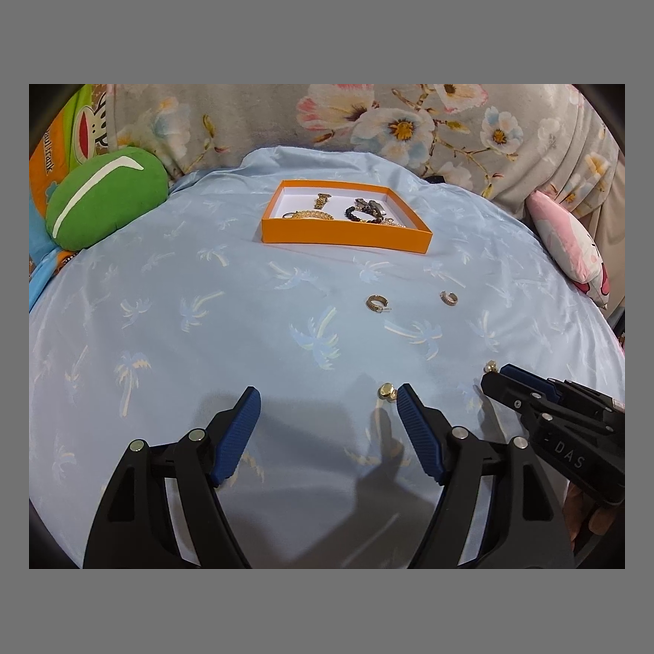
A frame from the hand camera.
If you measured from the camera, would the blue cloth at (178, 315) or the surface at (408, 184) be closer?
blue cloth at (178, 315)
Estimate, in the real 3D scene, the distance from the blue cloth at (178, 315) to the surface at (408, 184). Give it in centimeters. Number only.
50.7
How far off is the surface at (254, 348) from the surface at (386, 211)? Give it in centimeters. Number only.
33.5
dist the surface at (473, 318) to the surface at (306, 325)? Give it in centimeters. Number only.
16.4
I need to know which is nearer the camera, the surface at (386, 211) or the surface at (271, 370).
surface at (271, 370)
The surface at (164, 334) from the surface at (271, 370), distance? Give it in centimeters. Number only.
9.8
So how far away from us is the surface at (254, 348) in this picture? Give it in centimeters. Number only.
15.2
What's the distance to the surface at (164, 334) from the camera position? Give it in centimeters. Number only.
15.1
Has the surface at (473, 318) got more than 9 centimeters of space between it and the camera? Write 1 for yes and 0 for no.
1
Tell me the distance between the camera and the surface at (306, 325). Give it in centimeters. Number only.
17.0
